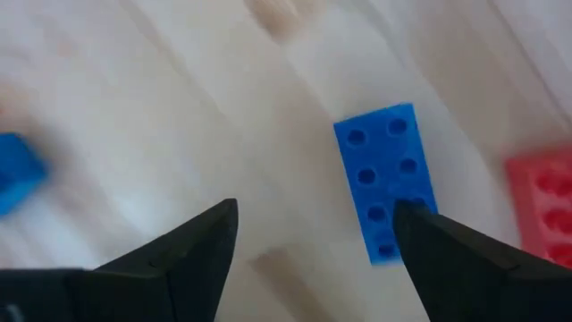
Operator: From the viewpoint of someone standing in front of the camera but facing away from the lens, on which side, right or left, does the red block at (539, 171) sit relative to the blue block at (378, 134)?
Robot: right
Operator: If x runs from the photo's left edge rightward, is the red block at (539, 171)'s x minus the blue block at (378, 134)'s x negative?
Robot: no
